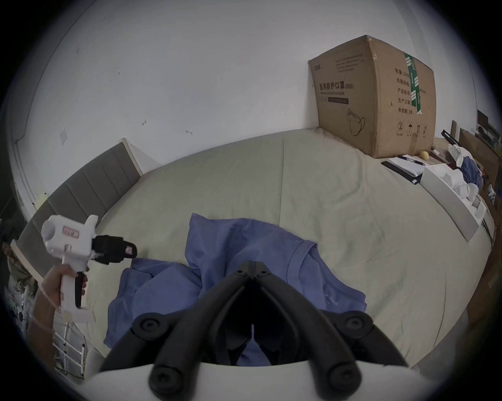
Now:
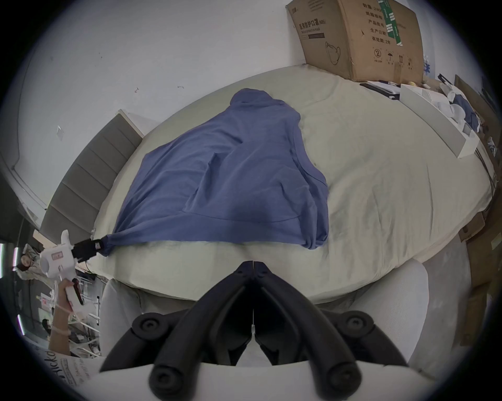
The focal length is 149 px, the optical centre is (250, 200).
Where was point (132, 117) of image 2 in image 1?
[134, 150]
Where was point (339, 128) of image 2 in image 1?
[376, 242]
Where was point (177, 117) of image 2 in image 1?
[180, 167]
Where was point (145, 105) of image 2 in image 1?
[149, 142]
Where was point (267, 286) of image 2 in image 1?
on the gripper
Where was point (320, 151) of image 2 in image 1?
[359, 279]
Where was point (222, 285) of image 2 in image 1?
on the gripper
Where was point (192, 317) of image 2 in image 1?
on the gripper
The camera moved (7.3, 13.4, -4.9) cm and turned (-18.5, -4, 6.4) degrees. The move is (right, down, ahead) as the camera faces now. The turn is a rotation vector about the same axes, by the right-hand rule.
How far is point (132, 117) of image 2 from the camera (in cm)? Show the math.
In image 1: (134, 150)
Lens distortion: too large to triangulate
Depth ≈ 91.3 cm
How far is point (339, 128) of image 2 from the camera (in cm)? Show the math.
In image 1: (376, 242)
Lens distortion: too large to triangulate
Depth ≈ 25.0 cm
